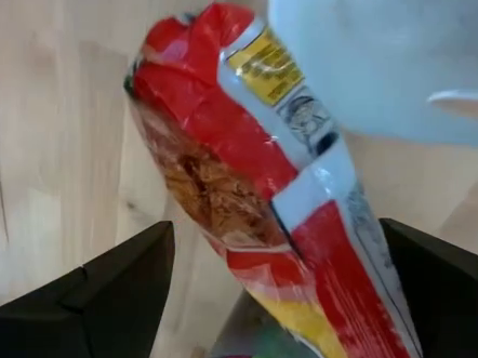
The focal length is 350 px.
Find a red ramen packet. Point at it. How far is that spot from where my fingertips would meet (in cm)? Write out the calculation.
Where the fingertips would meet: pixel (283, 239), depth ≈ 10.9 cm
Red ramen packet: pixel (247, 145), depth ≈ 6.9 cm
Ahead = object depth - fingertip depth = 6.9 - 10.9 = -4.0 cm
Right of the fingertips ≈ -1.1 cm
Down from the fingertips ≈ -2.5 cm
Straight-line distance = sqrt(ahead^2 + right^2 + down^2) = sqrt((-4.0)^2 + (-1.1)^2 + (-2.5)^2) = 4.8 cm
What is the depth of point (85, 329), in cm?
5.9
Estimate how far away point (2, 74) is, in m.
0.203
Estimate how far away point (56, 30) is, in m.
0.180
